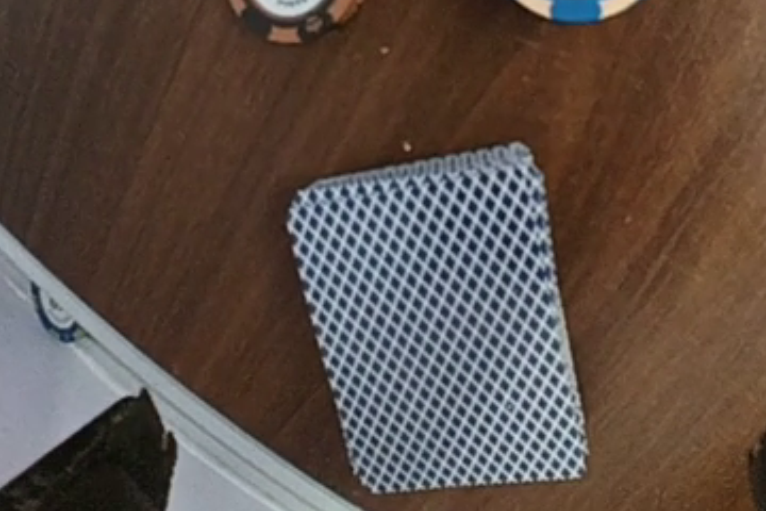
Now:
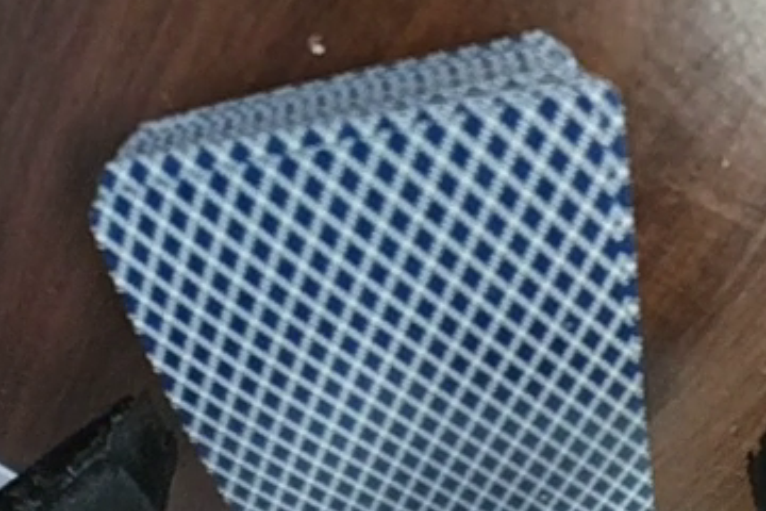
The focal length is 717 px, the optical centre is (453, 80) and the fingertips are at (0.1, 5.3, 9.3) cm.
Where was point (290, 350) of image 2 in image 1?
[376, 294]
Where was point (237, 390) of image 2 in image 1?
[347, 316]
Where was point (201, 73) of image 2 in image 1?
[349, 157]
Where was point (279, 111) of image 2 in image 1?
[384, 175]
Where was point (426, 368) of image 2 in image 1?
[444, 310]
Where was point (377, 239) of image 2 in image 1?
[422, 236]
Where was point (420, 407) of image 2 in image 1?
[439, 333]
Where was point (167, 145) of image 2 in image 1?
[327, 186]
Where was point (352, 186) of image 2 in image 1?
[411, 209]
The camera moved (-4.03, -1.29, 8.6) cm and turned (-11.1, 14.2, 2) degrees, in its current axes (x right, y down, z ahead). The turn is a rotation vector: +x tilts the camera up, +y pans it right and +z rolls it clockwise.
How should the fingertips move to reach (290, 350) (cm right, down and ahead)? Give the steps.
In image 1: (376, 294)
Lens distortion: noticeable, but triangulation still works here
Corrected for the turn = (376, 294) rotated by (11.1, -14.2, -2) degrees = (199, 162)
Parallax in y = 162 - 350 = -188 px
Pixels from centre = 162 - 80 = 82 px
Depth = (focal length * move down - pixels from centre * move ahead) / parallax = (717 * (-1.29) - 82 * 8.6) / (-188) = (-924.93 - 705.2) / (-188) = -1630.13 / (-188) = 8.7 cm
Right of the camera: about -2.1 cm
Down from the camera: about 3.5 cm
From the fingertips = (right, down, depth) - fingertips = (-2.1, 3.5, 8.7) - (0.1, 5.3, 9.3) = (-2.2, -1.8, -0.6) cm
Would closing now pinch that exact spot? no
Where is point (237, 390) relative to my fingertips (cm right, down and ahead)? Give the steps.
In image 1: (347, 316)
Lens distortion: noticeable, but triangulation still works here
Corrected for the turn = (347, 316) rotated by (11.1, -14.2, -2) degrees = (170, 186)
Parallax in y = 186 - 390 = -204 px
Pixels from centre = 186 - 80 = 106 px
Depth = (focal length * move down - pixels from centre * move ahead) / parallax = (717 * (-1.29) - 106 * 8.6) / (-204) = (-924.93 - 911.6) / (-204) = -1836.53 / (-204) = 9.0 cm
Right of the camera: about -3.0 cm
Down from the camera: about 4.3 cm
From the fingertips = (right, down, depth) - fingertips = (-3.0, 4.3, 9.0) - (0.1, 5.3, 9.3) = (-3.1, -1.0, -0.3) cm
Would closing now pinch that exact spot? maybe
